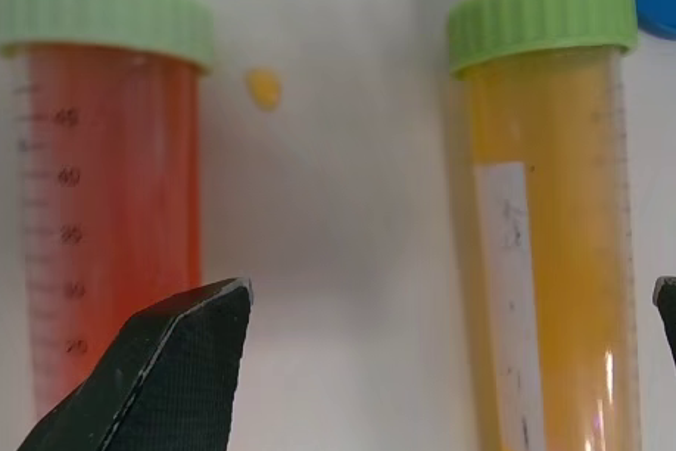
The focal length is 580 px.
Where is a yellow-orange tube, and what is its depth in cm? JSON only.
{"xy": [558, 291], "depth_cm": 11.0}
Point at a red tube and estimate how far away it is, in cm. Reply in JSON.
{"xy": [112, 201], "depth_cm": 10.0}
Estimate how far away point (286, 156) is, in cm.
12.4
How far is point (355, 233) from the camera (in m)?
0.128
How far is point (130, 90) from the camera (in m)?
0.100
